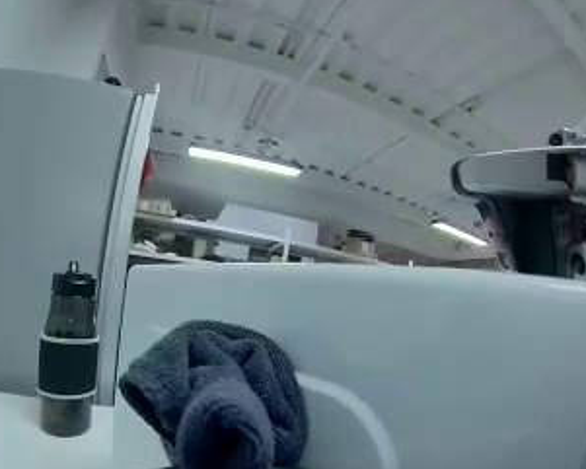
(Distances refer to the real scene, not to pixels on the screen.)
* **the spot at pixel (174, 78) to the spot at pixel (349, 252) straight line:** 2.9 m.
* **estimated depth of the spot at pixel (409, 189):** 4.2 m.
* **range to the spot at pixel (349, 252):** 4.1 m.
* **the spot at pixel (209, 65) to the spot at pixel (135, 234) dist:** 1.9 m.
